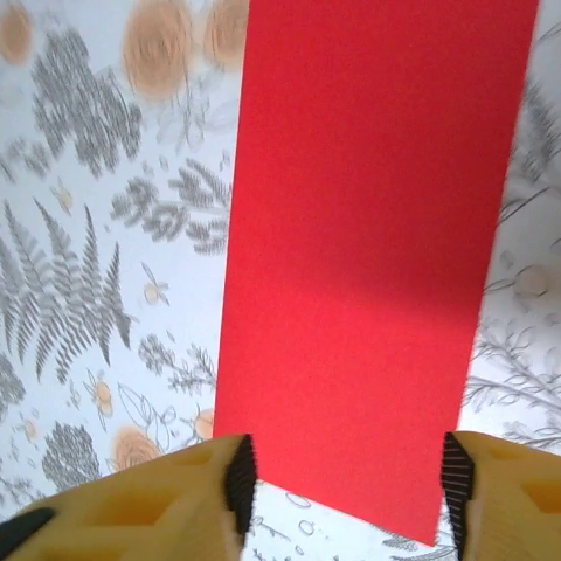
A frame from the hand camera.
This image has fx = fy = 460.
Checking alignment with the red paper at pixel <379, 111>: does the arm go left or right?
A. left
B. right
B. right
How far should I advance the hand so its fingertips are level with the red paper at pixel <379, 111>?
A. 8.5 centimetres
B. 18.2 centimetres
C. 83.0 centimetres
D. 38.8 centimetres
A. 8.5 centimetres
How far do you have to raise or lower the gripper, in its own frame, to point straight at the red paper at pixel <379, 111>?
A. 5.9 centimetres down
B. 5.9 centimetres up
B. 5.9 centimetres up
